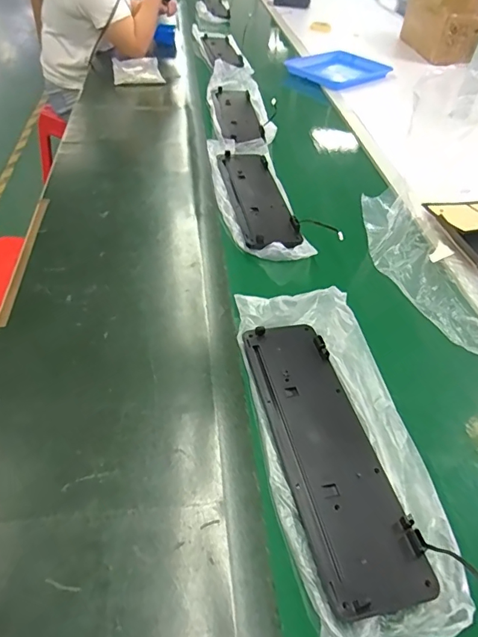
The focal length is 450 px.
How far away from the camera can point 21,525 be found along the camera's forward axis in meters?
0.453

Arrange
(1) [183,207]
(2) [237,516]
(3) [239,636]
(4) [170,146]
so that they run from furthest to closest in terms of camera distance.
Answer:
(4) [170,146] > (1) [183,207] > (2) [237,516] > (3) [239,636]

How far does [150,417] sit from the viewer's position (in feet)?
1.794

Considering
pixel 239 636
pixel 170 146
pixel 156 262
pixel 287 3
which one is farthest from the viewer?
pixel 287 3

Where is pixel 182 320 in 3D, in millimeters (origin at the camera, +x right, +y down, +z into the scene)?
(-84, 2, 665)

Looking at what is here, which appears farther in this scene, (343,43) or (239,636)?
(343,43)

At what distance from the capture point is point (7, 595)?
0.404 metres

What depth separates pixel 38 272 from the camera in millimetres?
711

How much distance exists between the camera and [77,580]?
0.417 m

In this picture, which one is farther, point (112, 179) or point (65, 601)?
point (112, 179)

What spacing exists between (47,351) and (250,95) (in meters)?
0.973

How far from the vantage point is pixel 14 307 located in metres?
0.659

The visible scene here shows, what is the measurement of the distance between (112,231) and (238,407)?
1.379 ft

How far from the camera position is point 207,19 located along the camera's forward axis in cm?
187.6

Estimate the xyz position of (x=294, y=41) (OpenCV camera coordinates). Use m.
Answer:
(0.244, -1.213, 1.982)

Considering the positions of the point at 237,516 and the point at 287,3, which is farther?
the point at 287,3

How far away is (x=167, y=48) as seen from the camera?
155.1cm

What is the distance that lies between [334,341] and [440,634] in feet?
1.157

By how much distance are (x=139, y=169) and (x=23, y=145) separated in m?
1.685

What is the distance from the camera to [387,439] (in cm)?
55.8

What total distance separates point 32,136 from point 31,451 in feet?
7.524

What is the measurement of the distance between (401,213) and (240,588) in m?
0.713

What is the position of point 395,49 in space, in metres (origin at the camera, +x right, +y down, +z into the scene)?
(0.629, -1.081, 1.814)
